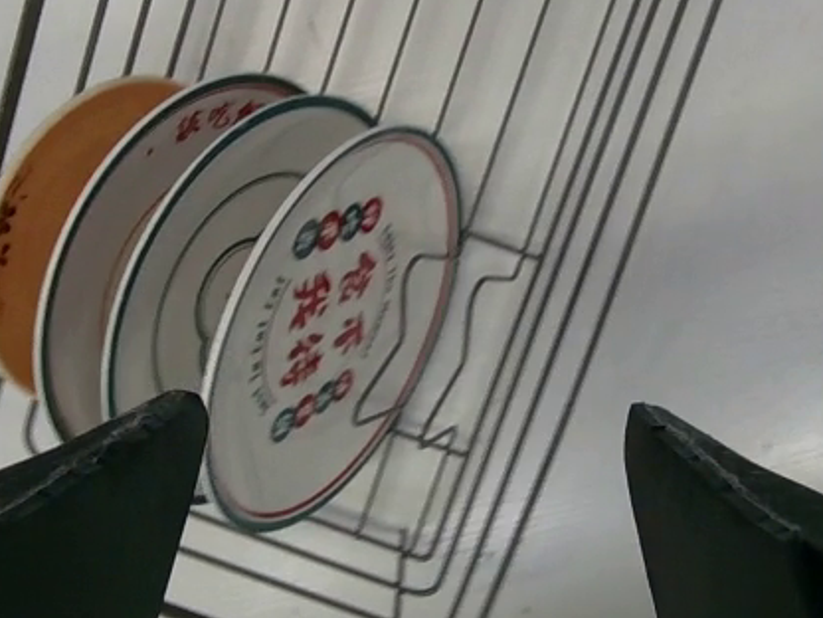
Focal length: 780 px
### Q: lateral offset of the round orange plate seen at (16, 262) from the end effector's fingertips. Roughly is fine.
16 centimeters to the left

